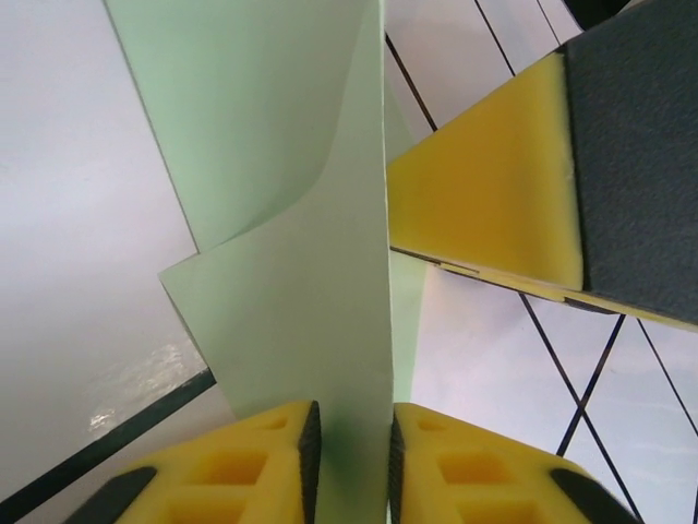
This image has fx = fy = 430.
Q1. Is the surface at (122, 476) or is the surface at (470, 381) the farther one from the camera?
A1. The surface at (470, 381)

Q2. Depth order question: does the surface at (557, 129) come after the surface at (663, 467) going away from the camera?
A2. No

Q3. What depth would a depth sensor at the camera report for the surface at (606, 350)? Answer in cm. No need to be exact. Say it as you would aloud.
A3. Twenty-one centimetres

Q4. How far back from the lens is the surface at (380, 335)? Answer in cm. No need to be exact. Say it as you would aloud.
A4. Eight centimetres

Q5. I'm wondering how far the surface at (557, 129) is from the surface at (122, 476). Answer in cm. No need to be exact. Say it as you would aloud.
A5. Eight centimetres

